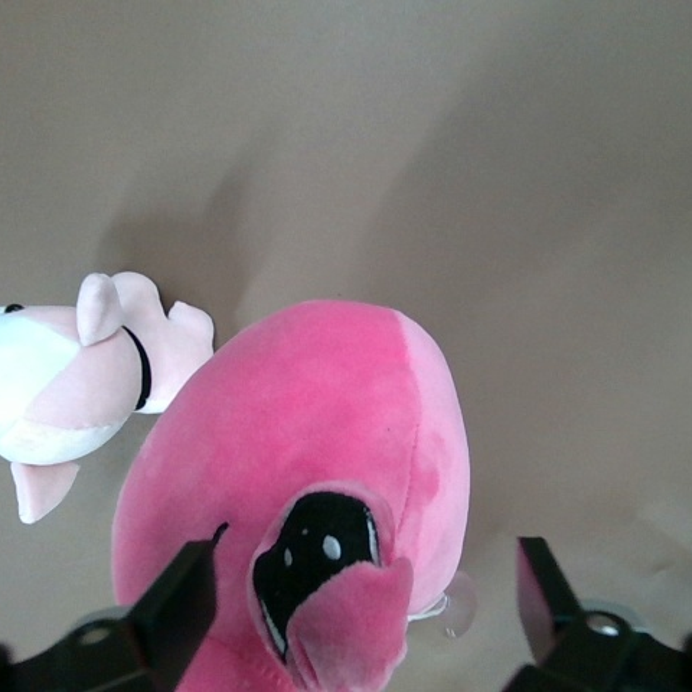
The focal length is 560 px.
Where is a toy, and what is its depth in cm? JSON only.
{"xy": [317, 440], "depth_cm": 16.8}
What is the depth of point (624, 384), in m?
0.54
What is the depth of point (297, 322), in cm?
19.6
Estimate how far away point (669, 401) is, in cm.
55.3
